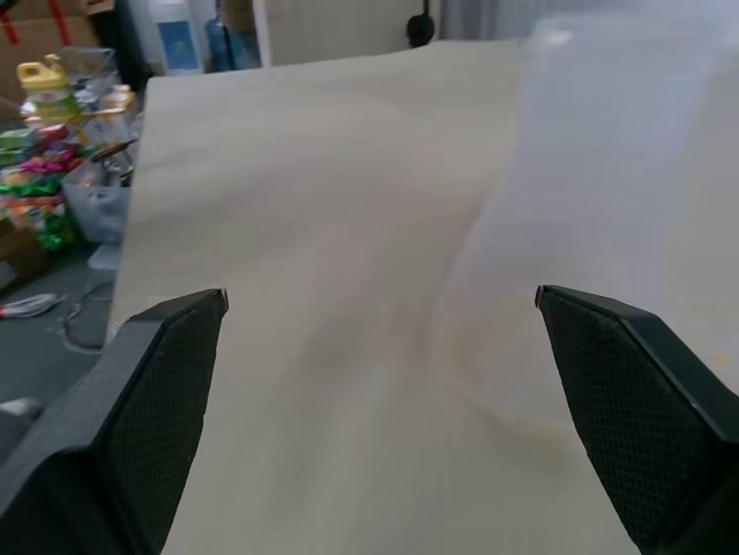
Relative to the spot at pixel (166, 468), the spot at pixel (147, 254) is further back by 22.1 centimeters.
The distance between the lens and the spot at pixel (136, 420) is 6.1 centimeters.
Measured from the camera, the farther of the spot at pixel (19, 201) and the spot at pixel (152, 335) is the spot at pixel (19, 201).
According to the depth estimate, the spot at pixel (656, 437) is 6.4 centimeters from the camera.
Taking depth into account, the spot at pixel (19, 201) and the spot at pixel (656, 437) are 144.4 centimeters apart.
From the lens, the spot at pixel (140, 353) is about 6.7 centimeters away.
